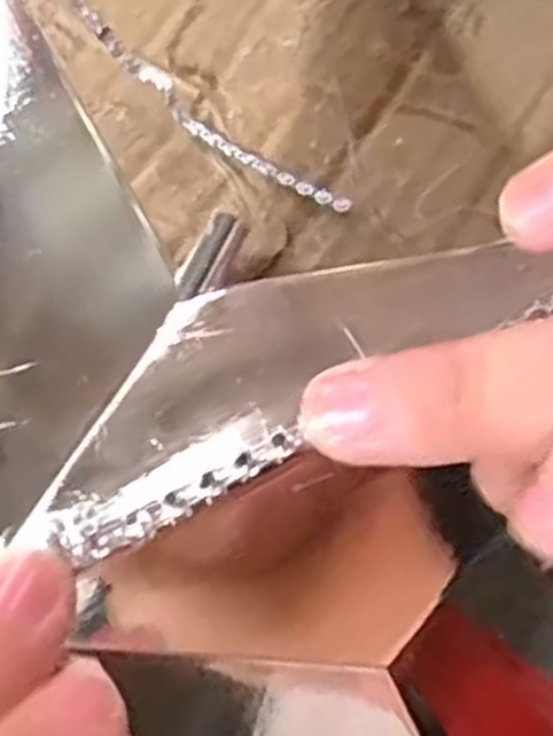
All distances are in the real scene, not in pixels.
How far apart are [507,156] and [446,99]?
0.076 ft

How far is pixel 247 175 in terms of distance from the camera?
239 millimetres

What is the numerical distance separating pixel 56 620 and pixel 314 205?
14.4 centimetres

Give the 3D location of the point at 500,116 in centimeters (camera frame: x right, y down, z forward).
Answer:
(6.0, -6.8, 23.8)

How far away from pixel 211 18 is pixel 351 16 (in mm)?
40

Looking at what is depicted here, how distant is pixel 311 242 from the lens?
0.231m

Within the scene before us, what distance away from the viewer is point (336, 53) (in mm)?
247

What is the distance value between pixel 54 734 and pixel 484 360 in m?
0.065

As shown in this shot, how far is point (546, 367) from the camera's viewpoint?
0.374 ft

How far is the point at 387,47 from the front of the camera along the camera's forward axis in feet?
0.804

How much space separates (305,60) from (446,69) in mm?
39

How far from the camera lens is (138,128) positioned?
0.242 m

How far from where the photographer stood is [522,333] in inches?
4.62

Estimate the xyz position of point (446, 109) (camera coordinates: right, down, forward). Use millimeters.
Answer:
(46, -70, 240)

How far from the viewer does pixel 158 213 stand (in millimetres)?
233

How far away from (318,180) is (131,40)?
69 millimetres

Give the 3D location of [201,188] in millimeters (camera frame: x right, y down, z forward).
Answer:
(-20, -48, 237)

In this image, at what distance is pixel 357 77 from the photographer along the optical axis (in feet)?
0.802
